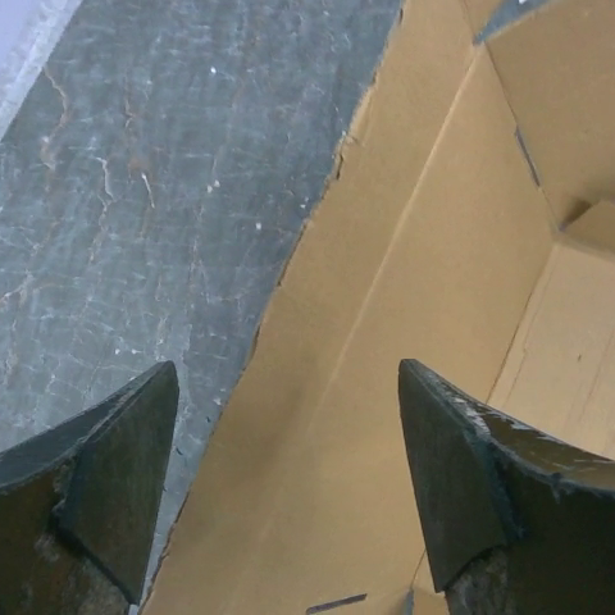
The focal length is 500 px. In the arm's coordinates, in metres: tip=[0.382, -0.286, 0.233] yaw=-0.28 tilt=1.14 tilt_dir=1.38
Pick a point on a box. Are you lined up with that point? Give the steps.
Box: pixel (455, 250)
Going straight down, the gripper lands at: (290, 376)
Error right in the picture ≈ 0.066 m
Error up in the picture ≈ 0.065 m
Picture right, in the arm's axes = (cos(yaw), sin(yaw)) = (cos(-0.28), sin(-0.28)) = (0.961, -0.276)
Picture up, in the arm's axes = (-sin(yaw), cos(yaw)) = (0.276, 0.961)
Move = error right × picture right + error up × picture up = 0.066 × (0.961, -0.276) + 0.065 × (0.276, 0.961) = (0.081, 0.044) m
Goal = tip + move = (0.382, -0.286) + (0.081, 0.044) = (0.463, -0.242) m
Distance to move = √(0.081² + 0.044²) = 0.092 m
Lined up (within 0.02 m)? 0.092 ≥ 0.02, so no
